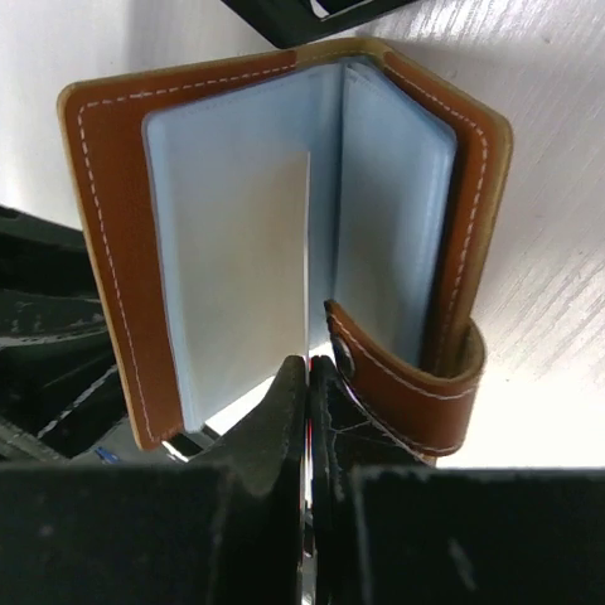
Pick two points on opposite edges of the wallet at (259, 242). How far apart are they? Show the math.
True size ≈ 8.3 cm
Edges: (86, 238), (487, 249)
Size in the image = √((487 − 86)² + (249 − 238)²) = 401 px
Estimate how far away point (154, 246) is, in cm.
12.2
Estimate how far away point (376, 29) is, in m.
0.143
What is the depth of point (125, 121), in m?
0.104
